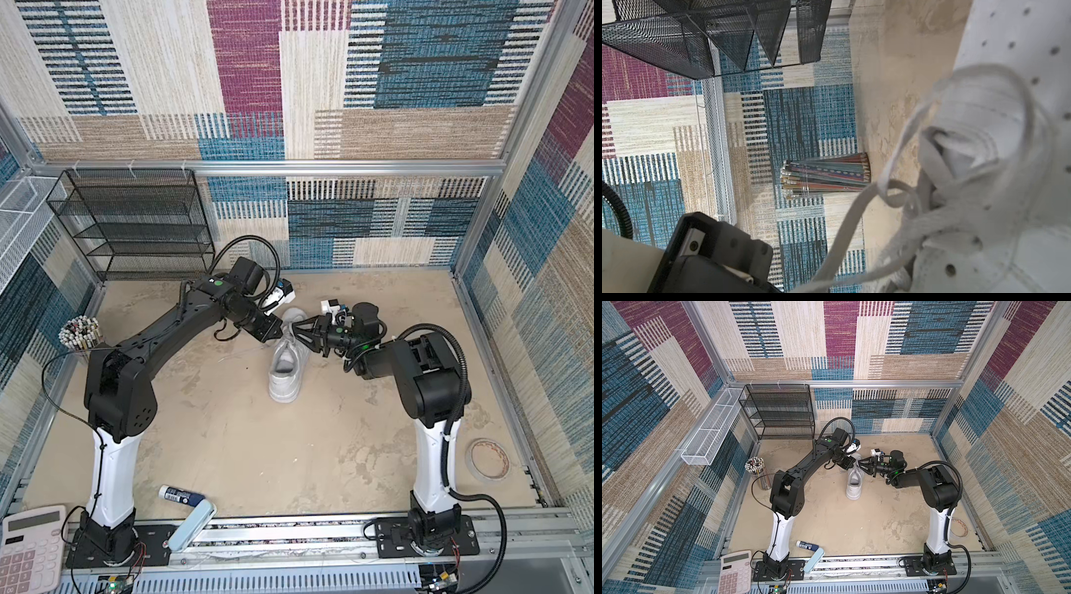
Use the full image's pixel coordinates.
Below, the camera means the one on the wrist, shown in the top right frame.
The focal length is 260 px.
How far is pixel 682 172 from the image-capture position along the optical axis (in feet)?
2.322

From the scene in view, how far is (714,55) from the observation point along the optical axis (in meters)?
0.687

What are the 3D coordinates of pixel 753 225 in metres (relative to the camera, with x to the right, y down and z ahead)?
(-0.243, 0.219, 0.739)

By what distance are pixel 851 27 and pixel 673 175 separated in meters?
0.597

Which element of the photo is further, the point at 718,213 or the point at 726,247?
the point at 718,213

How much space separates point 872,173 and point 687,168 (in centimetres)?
52.1

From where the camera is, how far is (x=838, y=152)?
2.483ft

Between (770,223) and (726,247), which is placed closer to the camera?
(726,247)

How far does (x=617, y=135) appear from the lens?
689 mm

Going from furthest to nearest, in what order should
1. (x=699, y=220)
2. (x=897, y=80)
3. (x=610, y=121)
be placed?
(x=610, y=121), (x=897, y=80), (x=699, y=220)

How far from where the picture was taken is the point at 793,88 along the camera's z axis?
2.419 ft

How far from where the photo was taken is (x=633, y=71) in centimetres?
68.8

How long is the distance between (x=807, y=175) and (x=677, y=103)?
1.425 feet

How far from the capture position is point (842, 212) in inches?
30.00

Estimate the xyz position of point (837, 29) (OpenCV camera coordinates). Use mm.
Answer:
(1, -301, 743)

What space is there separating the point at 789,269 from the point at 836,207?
227 mm

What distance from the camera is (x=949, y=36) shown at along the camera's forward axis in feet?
0.726

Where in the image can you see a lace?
[848,228]
